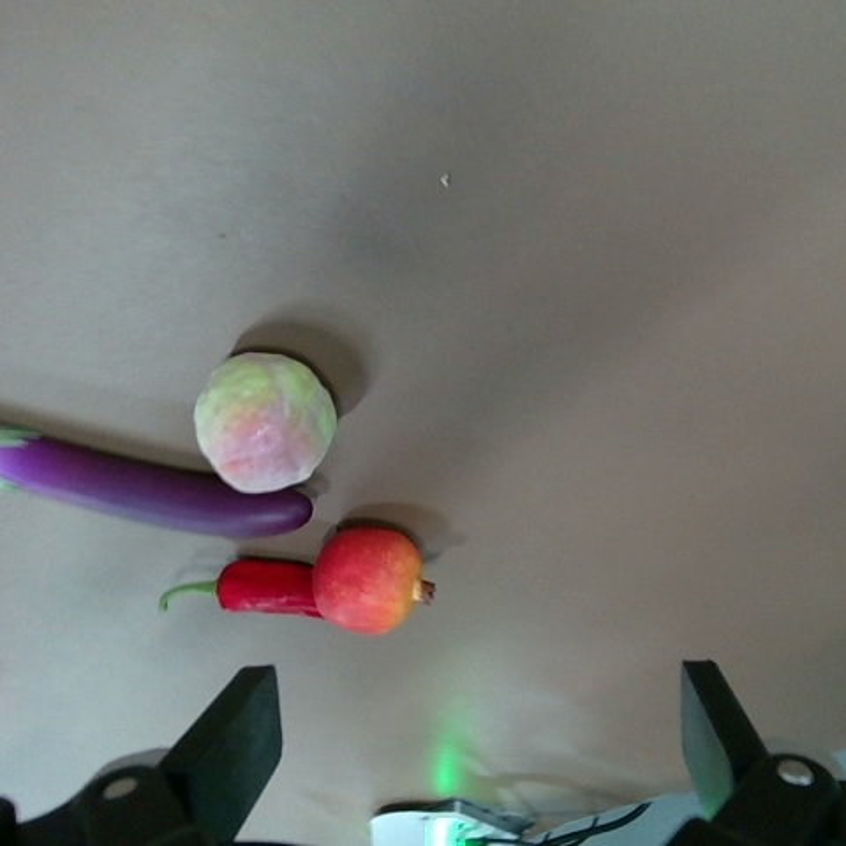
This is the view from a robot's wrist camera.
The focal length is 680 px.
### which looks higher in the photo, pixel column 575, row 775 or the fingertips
the fingertips

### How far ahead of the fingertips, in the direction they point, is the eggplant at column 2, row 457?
266 mm

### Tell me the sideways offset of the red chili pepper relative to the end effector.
left 195 mm

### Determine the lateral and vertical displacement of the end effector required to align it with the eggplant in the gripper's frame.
left 315 mm, then up 10 mm

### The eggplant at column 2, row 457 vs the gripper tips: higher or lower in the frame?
higher

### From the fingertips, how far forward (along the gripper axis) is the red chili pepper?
358 mm

